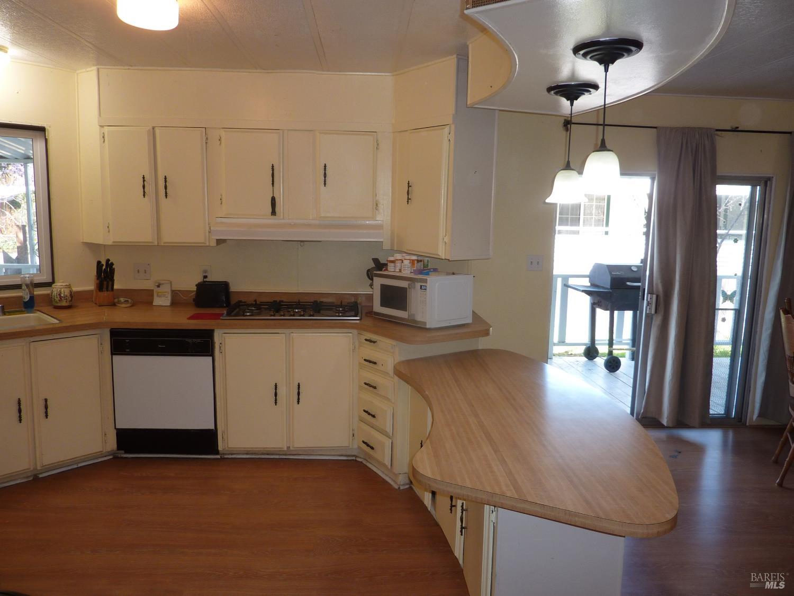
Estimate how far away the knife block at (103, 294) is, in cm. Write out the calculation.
Endpoints: (98, 283), (99, 306)
Real span ≈ 16.5 cm
Span in pixels = √((99 - 98)² + (306 - 283)²) = 23 px
Focal length ≈ 570 px
Distance = focal length · real span / span in pixels = 570 · 16.5 / 23 = 408.9 cm
